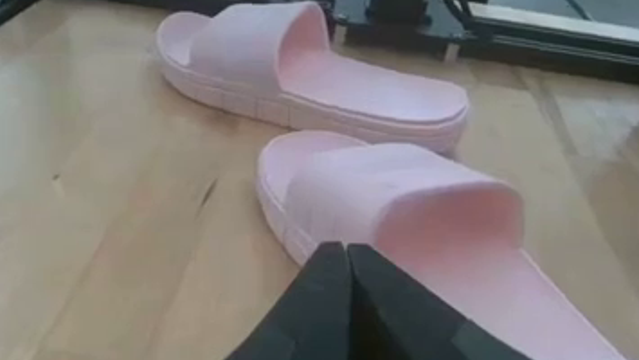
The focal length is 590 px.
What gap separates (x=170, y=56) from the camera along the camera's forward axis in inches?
16.57

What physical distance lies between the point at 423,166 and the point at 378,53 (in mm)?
295

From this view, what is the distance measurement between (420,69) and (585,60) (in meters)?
0.167

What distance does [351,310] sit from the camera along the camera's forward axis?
87 millimetres

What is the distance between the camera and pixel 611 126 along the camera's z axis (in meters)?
0.498

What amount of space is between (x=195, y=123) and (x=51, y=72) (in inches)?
5.04

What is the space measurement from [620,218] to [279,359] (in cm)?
37.2

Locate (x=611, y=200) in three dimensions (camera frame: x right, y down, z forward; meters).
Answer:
(0.191, 0.014, 0.399)

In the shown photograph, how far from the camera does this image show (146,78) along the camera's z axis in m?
0.443

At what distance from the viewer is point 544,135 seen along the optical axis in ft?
1.520

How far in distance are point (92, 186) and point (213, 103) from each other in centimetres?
12.0

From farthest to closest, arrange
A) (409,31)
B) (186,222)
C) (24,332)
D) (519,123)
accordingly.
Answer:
(409,31) > (519,123) > (186,222) > (24,332)

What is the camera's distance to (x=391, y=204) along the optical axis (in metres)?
0.247

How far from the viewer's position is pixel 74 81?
42.0 centimetres

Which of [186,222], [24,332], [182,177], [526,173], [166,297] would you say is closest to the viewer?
[24,332]

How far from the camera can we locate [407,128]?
378 mm

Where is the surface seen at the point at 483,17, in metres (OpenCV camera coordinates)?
(0.161, -0.162, 0.594)

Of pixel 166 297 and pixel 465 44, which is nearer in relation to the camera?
pixel 166 297

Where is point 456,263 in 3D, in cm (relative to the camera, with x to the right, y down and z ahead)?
(6.2, 3.8, 27.2)

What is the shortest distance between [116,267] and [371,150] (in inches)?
5.40

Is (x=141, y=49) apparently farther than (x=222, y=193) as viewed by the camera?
Yes

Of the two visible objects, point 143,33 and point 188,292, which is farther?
point 143,33

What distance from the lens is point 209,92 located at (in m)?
0.409
